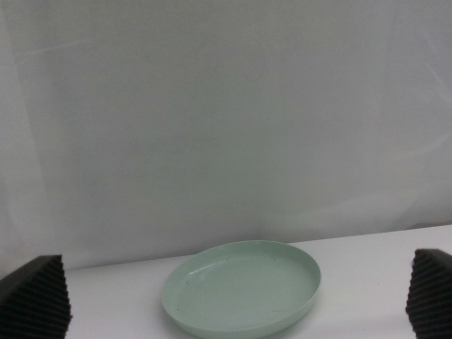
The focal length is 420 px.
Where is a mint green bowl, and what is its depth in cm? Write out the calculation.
Pixel: (243, 286)
Endpoints: (162, 289), (317, 289)
Apparent size = 317 - 162 = 155 px
Actual size ~ 18.1 cm
Distance from the camera = focal length * actual size / apparent size = 420 * 18.1 / 155 = 49.0 cm
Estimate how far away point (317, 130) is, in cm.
58.9
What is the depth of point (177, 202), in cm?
60.9
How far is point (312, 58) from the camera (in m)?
0.559
